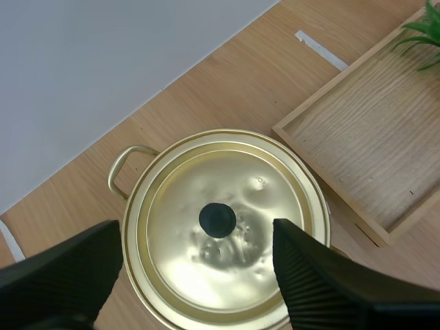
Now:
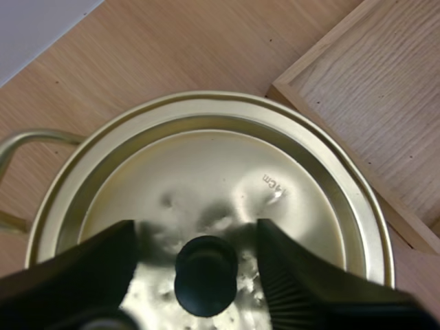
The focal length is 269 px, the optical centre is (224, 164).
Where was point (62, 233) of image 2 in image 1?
[144, 201]
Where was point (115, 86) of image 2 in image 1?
[175, 130]
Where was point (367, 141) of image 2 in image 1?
[339, 167]
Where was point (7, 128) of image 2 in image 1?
[110, 154]
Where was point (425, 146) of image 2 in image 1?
[383, 171]
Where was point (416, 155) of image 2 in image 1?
[376, 177]
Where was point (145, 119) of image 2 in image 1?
[192, 143]
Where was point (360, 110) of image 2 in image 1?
[334, 146]
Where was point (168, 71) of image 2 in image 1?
[208, 122]
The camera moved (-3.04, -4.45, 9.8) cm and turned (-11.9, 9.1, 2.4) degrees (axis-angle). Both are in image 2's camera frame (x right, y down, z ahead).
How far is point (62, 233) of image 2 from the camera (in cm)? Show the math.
Match in image 1: (144, 201)
Lens distortion: small
With the camera's turn undone = (144, 201) rotated by (11.9, -9.1, -2.4) degrees = (96, 150)
Disparity in y = 150 - 233 = -83 px
Pixels from centre = 150 - 164 = -14 px
Depth = (focal length * move down - pixels from centre * move ahead) / disparity = (269 * (-4.45) - (-14) * 9.8) / (-83) = (-1197.05 - (-137.2)) / (-83) = -1059.85 / (-83) = 12.8 cm
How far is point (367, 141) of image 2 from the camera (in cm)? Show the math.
Match in image 1: (339, 167)
Lens distortion: small
With the camera's turn undone = (339, 167) rotated by (11.9, -9.1, -2.4) degrees = (292, 108)
Disparity in x = 292 - 367 = -75 px
Pixels from centre = 292 - 224 = 68 px
Depth = (focal length * move right - pixels from centre * move ahead) / disparity = (269 * (-3.04) - 68 * 9.8) / (-75) = (-817.76 - 666.4) / (-75) = -1484.16 / (-75) = 19.8 cm
